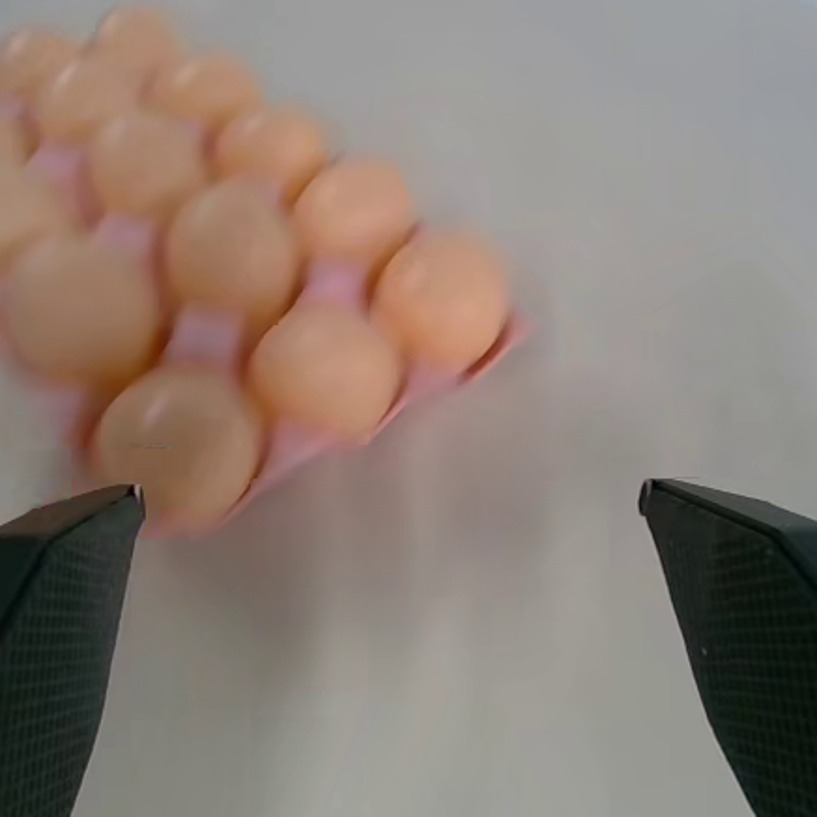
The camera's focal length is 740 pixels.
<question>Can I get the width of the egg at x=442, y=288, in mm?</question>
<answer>approximately 37 mm</answer>
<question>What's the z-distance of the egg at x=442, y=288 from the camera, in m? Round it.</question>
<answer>approximately 0.20 m</answer>
